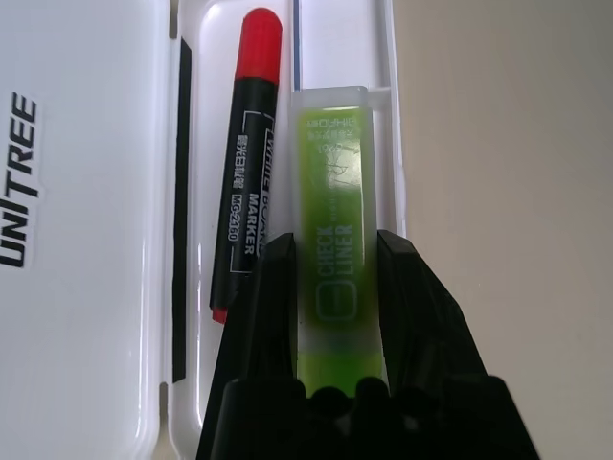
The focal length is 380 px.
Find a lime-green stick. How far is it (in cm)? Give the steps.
Location: (332, 191)
Opposite edges: (297, 242), (375, 241)
Size in the image = sqrt((375 - 297)**2 + (242 - 241)**2) = 78 px
True size ~ 2.2 cm
Depth = focal length * true size / size in the image = 380 * 2.2 / 78 = 10.7 cm
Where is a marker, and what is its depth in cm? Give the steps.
Location: (247, 191)
Opposite edges: (225, 163), (271, 168)
Size in the image = sqrt((271 - 225)**2 + (168 - 163)**2) = 46 px
True size ~ 1.7 cm
Depth = focal length * true size / size in the image = 380 * 1.7 / 46 = 14.0 cm
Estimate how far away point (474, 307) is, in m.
0.137
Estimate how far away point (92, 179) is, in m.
0.129
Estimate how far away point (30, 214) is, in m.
0.114
